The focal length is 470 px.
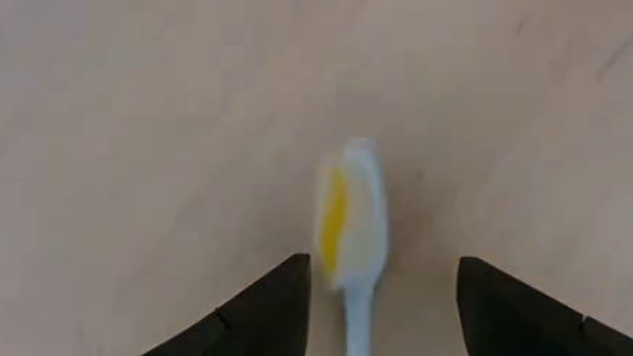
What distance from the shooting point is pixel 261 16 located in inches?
4.80

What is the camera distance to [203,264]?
118 millimetres

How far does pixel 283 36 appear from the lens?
0.121m

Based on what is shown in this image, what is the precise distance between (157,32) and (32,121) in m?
0.039

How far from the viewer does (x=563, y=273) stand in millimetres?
115

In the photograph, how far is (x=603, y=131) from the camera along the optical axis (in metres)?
0.117

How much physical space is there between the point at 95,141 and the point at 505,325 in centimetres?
10.5

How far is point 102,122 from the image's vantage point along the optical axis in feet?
0.398

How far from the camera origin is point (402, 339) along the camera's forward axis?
11.5 centimetres

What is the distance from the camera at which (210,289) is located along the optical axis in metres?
0.117

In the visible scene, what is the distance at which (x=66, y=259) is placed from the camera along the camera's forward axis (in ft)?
0.390

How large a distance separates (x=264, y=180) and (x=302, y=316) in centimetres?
4.0

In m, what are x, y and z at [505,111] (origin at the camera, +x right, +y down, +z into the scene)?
(0.049, -0.017, 0.118)

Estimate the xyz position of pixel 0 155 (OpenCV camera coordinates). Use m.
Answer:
(-0.080, -0.006, 0.121)

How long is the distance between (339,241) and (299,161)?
23 millimetres

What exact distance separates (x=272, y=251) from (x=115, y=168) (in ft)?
0.148

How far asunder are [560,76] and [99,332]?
13.5cm

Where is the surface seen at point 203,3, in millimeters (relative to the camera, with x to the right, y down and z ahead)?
(-29, -45, 123)
